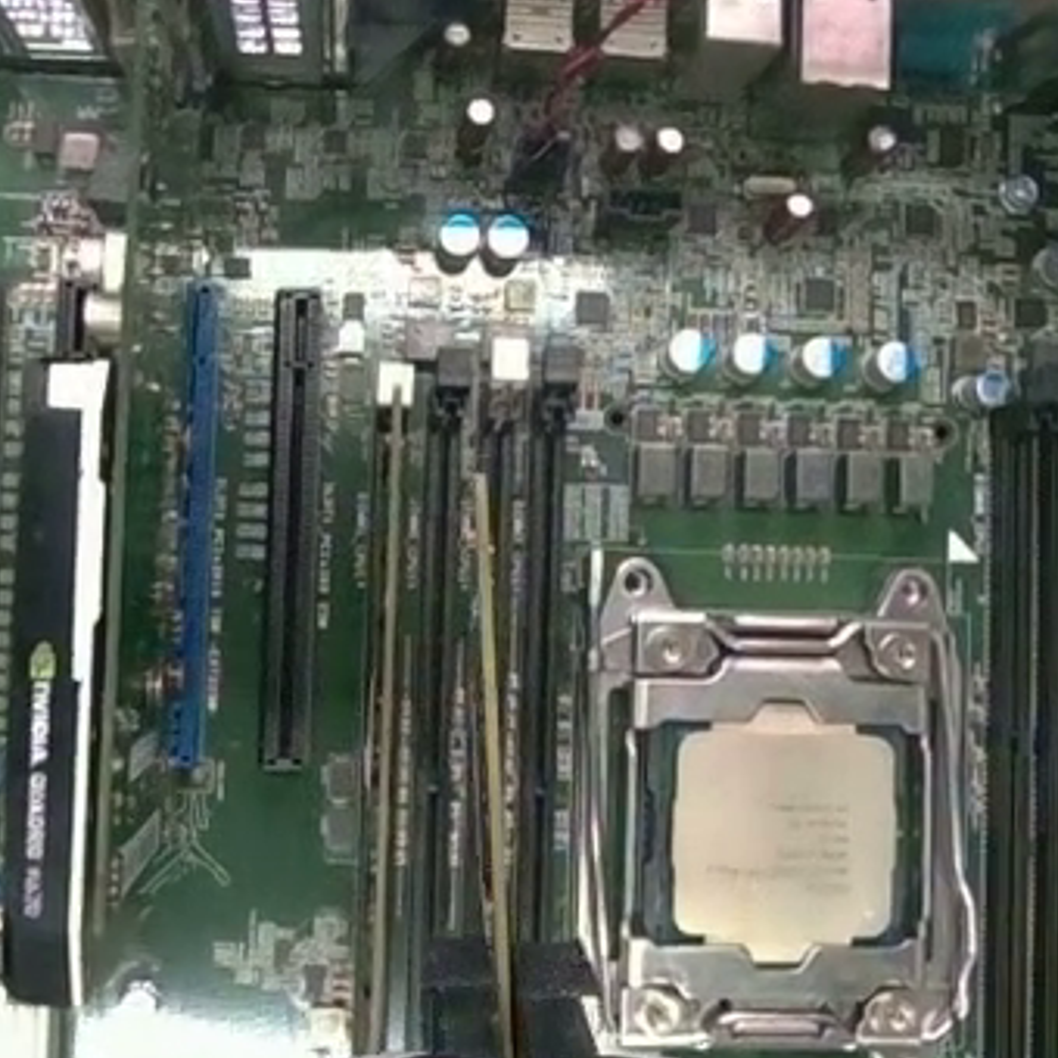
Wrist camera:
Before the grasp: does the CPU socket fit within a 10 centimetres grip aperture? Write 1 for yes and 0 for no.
1
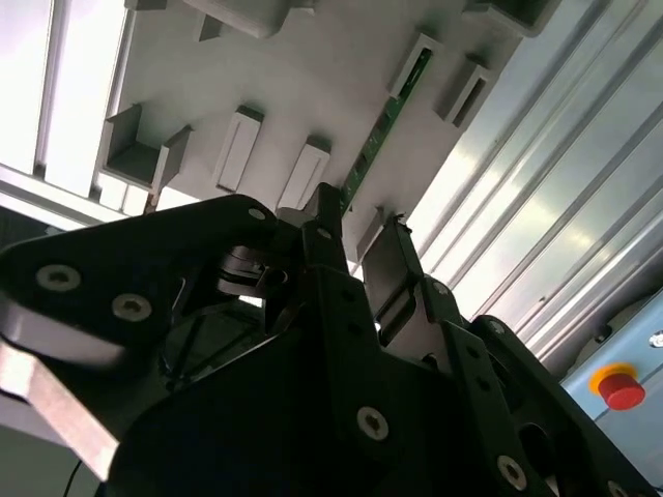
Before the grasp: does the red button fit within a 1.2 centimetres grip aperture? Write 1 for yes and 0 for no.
0
